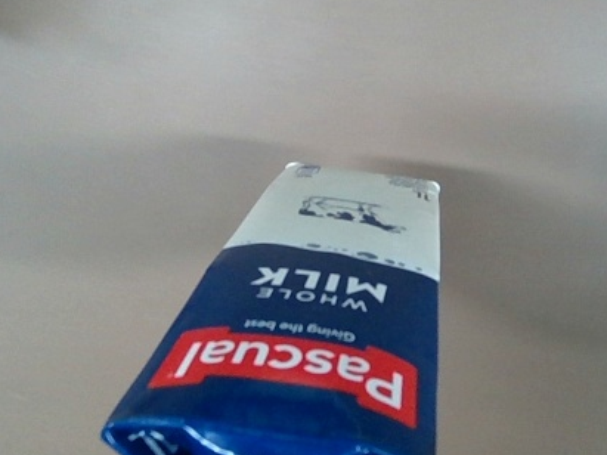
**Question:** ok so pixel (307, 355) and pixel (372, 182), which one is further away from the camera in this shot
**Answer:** pixel (372, 182)

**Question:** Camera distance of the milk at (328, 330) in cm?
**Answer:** 13 cm

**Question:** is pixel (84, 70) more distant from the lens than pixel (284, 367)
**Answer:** yes

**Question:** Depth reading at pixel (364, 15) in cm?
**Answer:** 37 cm

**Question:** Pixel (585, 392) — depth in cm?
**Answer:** 42 cm

